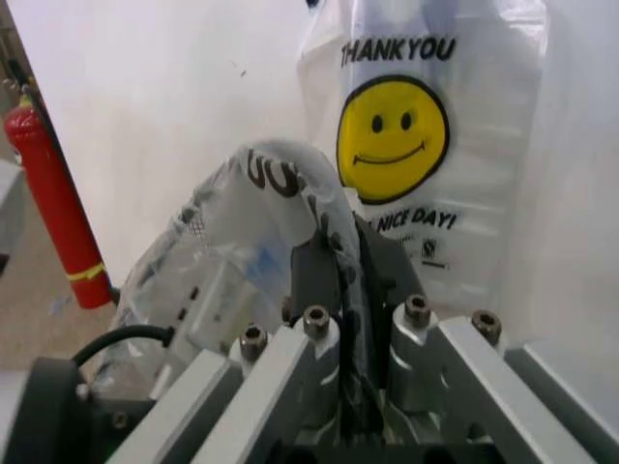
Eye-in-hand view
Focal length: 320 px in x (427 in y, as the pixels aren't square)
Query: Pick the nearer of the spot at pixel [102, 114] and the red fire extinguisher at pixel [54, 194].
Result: the spot at pixel [102, 114]
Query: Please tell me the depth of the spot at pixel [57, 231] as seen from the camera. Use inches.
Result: roughly 31.3 in
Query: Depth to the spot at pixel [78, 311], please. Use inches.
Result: roughly 34.9 in
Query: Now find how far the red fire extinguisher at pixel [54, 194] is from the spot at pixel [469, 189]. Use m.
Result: roughly 0.896 m
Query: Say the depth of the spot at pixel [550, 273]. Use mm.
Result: roughly 404 mm
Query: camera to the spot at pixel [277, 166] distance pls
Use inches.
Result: roughly 5.2 in
